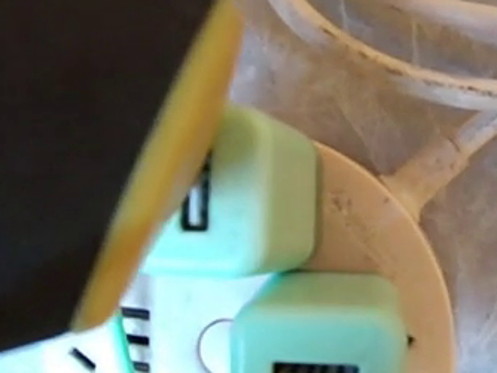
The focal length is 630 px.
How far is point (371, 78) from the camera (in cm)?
16.3
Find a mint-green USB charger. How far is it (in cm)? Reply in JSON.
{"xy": [246, 222], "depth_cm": 9.2}
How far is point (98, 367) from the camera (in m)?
0.128
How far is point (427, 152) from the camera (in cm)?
15.4
